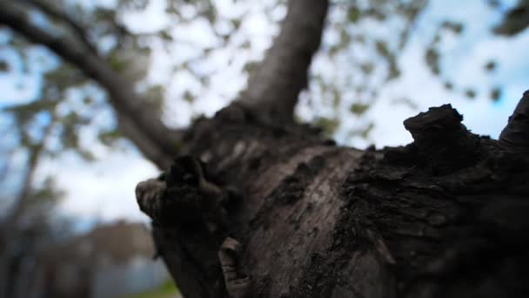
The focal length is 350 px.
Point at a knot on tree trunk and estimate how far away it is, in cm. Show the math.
Pixel: (439, 141)
Endpoints: (390, 150), (481, 145)
Size in the image = sqrt((481 - 390)^2 + (150 - 145)^2) = 91 px
Physical size ≈ 7.0 cm
Distance = focal length * physical size / size in the image = 350 * 7.0 / 91 = 26.9 cm
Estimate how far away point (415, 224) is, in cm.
23.3
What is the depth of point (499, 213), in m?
0.189
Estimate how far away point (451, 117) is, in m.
0.265
